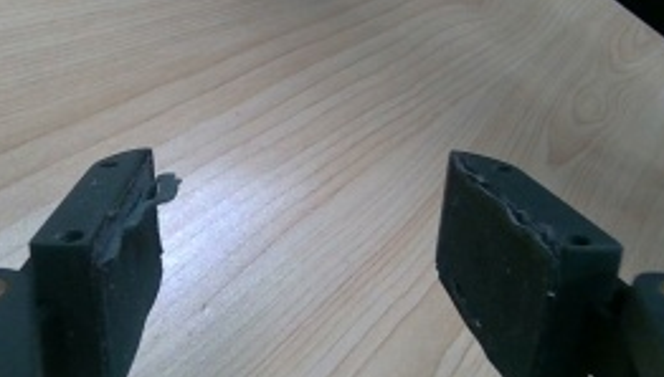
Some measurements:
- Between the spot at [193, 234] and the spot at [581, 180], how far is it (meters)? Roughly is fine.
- Estimated: 0.21 m.
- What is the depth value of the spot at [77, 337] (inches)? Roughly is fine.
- The depth is 3 in.
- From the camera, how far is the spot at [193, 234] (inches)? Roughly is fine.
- Roughly 7 in.
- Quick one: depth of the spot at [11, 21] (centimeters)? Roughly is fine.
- It's roughly 19 cm from the lens.
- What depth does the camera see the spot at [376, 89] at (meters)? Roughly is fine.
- Somewhere near 0.27 m.
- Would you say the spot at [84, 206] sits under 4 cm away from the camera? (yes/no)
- No
